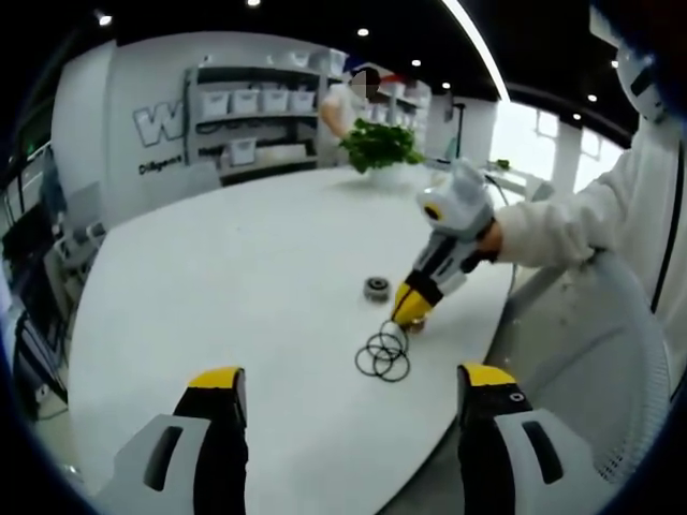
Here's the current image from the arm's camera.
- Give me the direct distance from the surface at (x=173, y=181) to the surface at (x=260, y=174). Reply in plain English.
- My estimate is 1852 mm.
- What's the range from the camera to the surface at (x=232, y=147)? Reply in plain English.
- Depth: 1860 mm.
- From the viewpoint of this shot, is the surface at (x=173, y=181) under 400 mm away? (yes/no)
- No.
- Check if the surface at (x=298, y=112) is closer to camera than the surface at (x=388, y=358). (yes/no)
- No.
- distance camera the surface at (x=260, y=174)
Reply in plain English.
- That's 2546 mm.
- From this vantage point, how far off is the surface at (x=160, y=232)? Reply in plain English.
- Maybe 529 mm.
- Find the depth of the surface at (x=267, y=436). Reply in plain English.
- Maybe 159 mm.
